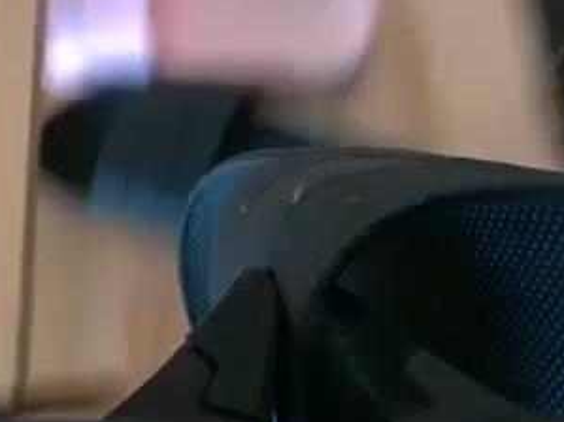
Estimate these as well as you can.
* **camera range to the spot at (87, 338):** 36.3 centimeters
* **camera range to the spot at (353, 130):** 39.9 centimeters
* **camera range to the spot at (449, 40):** 41.7 centimeters
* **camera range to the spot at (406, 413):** 6.1 centimeters
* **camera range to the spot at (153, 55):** 39.2 centimeters
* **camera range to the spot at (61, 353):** 36.1 centimeters
